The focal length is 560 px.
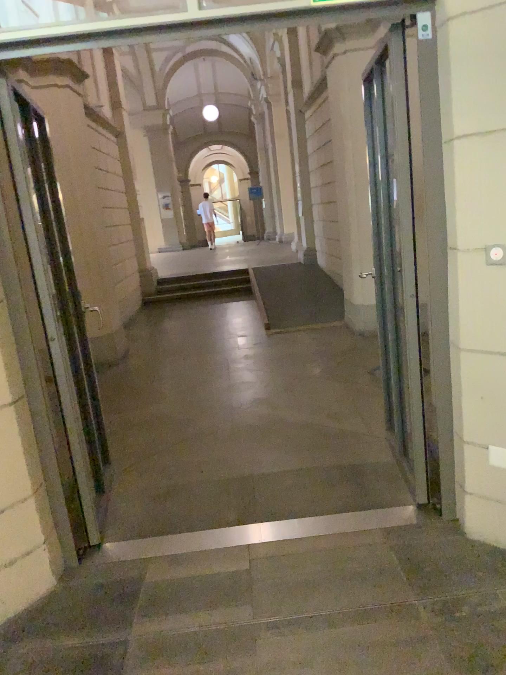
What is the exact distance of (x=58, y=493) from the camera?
246cm

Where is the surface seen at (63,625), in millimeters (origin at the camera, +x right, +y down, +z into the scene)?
(-730, 1107, 2148)

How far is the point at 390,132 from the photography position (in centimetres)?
245

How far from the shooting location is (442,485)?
8.32ft

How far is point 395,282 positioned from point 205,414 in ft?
6.79

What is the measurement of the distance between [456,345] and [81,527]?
1.83 meters

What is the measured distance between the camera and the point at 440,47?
2039 mm

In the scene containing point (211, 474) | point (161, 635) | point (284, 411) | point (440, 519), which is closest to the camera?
point (161, 635)

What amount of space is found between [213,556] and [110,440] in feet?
5.38

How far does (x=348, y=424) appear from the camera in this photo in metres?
3.76

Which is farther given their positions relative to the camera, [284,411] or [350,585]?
[284,411]

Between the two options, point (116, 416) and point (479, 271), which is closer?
point (479, 271)

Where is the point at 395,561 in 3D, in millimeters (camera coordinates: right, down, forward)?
(579, 925, 2299)

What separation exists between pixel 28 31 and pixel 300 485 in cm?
239

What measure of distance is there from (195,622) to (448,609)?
3.02 feet

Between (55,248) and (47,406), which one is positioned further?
(55,248)

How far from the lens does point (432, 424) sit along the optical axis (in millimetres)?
2506

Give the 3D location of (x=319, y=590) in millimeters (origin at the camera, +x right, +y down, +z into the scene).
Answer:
(252, 991, 2182)

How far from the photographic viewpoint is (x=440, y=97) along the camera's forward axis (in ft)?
6.86

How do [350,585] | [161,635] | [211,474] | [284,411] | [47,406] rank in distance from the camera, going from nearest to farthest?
[161,635] → [350,585] → [47,406] → [211,474] → [284,411]

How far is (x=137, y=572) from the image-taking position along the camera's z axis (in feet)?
7.92

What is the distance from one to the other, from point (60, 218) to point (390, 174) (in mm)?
1655

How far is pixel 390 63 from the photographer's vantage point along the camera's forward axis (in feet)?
7.77
